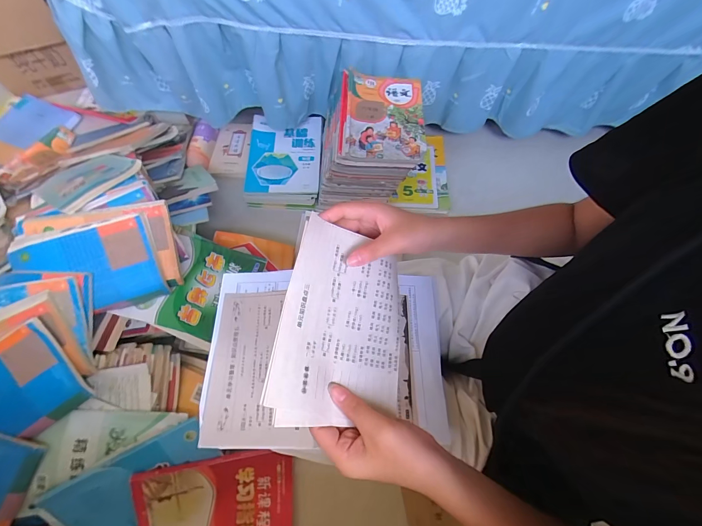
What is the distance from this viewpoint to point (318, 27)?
2.396ft

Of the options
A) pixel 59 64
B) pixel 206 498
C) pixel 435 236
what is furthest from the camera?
pixel 59 64

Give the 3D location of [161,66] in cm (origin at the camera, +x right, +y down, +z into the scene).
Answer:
(-51.3, -53.1, 84.6)

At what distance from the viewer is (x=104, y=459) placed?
0.579 m

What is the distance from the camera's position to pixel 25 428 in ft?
1.852

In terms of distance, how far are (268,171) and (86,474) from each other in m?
0.784

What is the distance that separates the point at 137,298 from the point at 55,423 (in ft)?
0.854

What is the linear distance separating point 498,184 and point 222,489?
1.228 metres

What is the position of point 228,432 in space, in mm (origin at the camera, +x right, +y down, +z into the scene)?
(-140, 192, 356)

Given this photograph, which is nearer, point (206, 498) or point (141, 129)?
point (206, 498)

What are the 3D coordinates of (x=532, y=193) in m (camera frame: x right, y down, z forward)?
(0.694, -0.264, 1.192)

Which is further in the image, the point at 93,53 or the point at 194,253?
the point at 93,53

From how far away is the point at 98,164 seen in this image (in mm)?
775

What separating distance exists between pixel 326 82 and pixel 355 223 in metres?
0.701

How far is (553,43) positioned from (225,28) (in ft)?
2.605

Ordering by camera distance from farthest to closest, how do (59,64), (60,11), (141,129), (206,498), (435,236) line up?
1. (59,64)
2. (141,129)
3. (60,11)
4. (206,498)
5. (435,236)

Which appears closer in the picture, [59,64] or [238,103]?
[238,103]

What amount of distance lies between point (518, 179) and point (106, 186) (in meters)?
1.260

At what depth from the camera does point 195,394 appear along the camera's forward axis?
0.656 metres

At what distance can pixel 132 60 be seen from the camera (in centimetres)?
84.3

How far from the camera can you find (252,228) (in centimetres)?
94.3

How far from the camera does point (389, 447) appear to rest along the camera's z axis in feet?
0.823

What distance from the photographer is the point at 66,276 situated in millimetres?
612
